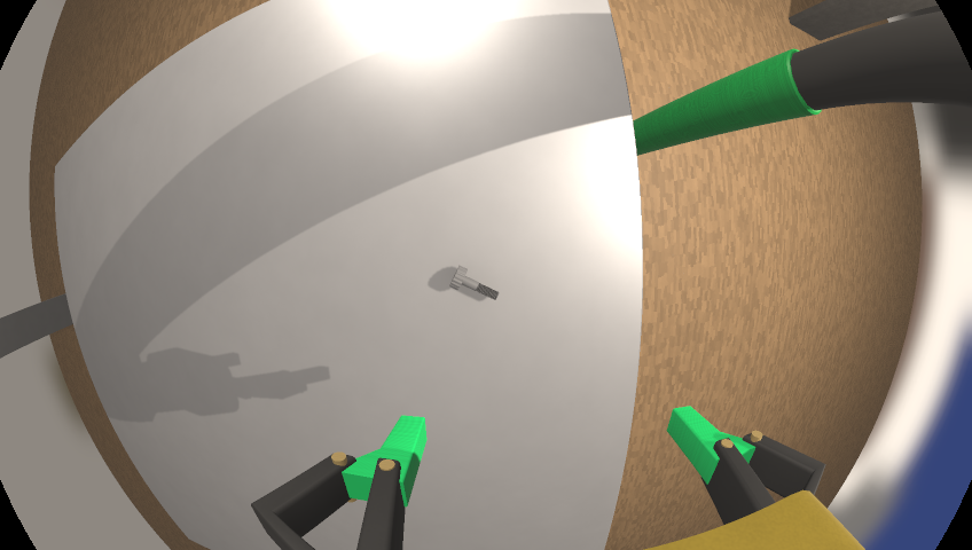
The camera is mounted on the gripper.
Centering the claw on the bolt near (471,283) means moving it 4.0 centimetres left and 2.5 centimetres up.
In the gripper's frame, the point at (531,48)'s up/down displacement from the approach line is 22.8 centimetres up.
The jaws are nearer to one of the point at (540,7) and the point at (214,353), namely the point at (540,7).
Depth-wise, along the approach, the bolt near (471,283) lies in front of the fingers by 15.8 centimetres.
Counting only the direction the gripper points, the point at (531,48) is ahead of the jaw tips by 16.6 centimetres.
